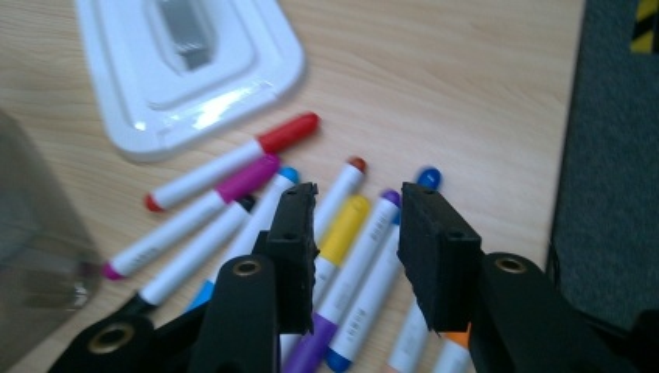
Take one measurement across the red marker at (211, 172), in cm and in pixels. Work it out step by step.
Real span ≈ 13.5 cm
Edge pixels: (146, 206), (317, 118)
Apparent span = √((317 − 146)² + (206 − 118)²) = 192 px
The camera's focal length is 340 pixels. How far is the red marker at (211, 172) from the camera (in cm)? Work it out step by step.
Depth = focal length × real span / apparent span = 340 × 13.5 / 192 = 23.9 cm
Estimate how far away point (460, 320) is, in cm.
7.4
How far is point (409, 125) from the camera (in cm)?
25.0
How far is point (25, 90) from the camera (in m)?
0.302
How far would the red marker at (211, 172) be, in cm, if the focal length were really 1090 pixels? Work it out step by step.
Depth = focal length × real span / apparent span = 1090 × 13.5 / 192 = 76.6 cm
